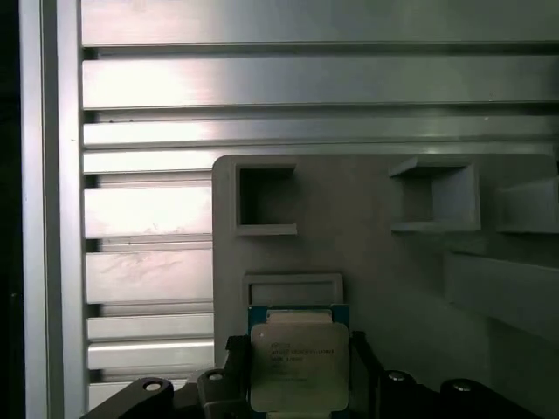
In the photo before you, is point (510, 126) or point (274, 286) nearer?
point (274, 286)

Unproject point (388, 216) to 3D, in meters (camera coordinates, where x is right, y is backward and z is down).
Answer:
(0.068, -0.212, 0.002)

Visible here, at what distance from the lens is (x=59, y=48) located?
0.701 ft

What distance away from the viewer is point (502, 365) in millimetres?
214

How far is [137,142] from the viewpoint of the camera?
21.6cm

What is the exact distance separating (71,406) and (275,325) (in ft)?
0.51

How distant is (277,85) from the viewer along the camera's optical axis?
8.61 inches

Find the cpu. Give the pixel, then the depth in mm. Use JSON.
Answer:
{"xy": [298, 363], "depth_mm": 148}

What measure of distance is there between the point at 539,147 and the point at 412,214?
0.327 ft

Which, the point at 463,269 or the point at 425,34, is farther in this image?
the point at 425,34

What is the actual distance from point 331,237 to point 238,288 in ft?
0.21

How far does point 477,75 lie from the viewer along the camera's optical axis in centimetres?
22.4

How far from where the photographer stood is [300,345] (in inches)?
5.85

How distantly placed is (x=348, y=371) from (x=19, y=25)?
275mm

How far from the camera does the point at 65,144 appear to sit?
21.3cm

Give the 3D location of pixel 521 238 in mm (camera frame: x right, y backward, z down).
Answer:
(153, -216, 16)

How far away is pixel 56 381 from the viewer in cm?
20.8
